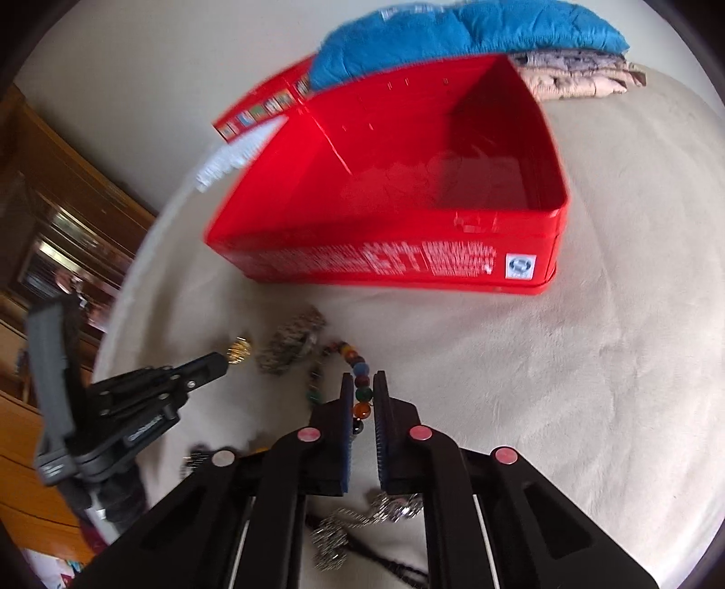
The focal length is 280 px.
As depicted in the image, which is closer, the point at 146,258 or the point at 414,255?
the point at 414,255

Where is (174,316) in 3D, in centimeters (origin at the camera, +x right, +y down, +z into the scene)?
(-24.0, 0.9, 29.9)

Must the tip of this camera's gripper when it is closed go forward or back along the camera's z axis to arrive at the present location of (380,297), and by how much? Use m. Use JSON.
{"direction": "forward", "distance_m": 0.051}

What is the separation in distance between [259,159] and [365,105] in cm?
14.0

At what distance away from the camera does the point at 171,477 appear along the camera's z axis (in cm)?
19.5

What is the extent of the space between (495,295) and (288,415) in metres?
0.150

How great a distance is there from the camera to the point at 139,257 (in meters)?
0.546

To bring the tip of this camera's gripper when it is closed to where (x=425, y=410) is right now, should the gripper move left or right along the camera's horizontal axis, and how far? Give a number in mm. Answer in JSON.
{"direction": "right", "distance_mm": 33}

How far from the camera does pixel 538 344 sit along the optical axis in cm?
12.5

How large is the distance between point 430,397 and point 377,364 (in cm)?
3.8

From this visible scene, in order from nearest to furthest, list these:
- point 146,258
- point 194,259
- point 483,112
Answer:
point 483,112 < point 194,259 < point 146,258

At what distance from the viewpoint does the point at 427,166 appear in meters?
0.217

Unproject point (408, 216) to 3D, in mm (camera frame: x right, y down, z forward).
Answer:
(20, -39, 112)

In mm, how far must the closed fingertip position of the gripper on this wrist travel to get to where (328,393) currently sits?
46

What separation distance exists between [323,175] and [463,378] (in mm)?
251

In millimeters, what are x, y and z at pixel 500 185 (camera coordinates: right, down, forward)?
(104, -93, 177)

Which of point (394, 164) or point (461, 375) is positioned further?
point (394, 164)

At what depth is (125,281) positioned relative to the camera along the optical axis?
0.538 m

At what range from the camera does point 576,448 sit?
0.094 meters

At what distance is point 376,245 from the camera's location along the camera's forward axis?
0.140 meters

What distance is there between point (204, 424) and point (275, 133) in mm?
296

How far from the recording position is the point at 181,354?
0.847 ft

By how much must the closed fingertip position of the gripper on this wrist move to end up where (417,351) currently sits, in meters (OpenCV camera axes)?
(0.030, -0.013, 0.025)

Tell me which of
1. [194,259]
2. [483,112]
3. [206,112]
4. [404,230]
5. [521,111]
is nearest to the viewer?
[404,230]

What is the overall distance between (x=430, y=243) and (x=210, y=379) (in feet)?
0.575

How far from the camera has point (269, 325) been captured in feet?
0.700
